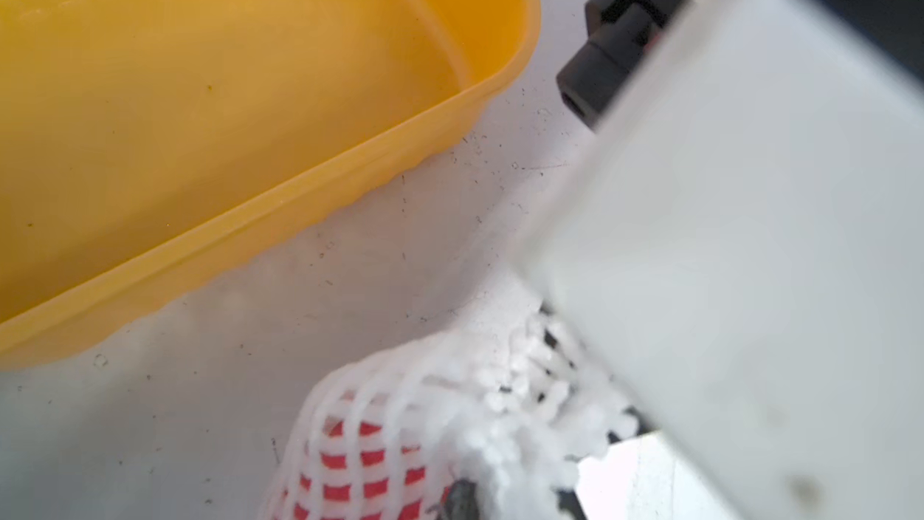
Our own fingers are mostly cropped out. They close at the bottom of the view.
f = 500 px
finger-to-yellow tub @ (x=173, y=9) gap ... 24 cm
